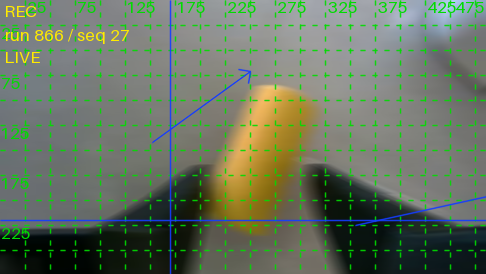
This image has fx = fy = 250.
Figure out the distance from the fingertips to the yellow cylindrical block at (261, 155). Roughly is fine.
16 mm, roughly.
